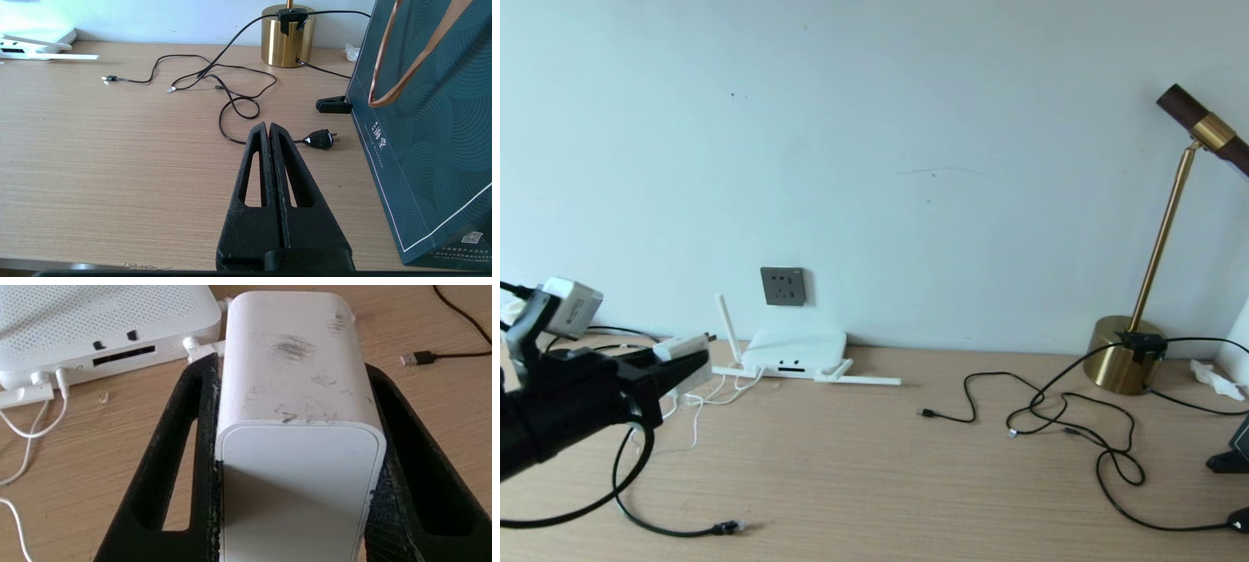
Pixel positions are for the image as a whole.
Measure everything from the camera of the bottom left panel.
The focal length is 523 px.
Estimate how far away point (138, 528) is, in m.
0.080
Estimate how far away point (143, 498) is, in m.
0.087
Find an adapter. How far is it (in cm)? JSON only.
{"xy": [297, 439], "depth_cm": 9.1}
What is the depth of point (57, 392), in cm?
43.7
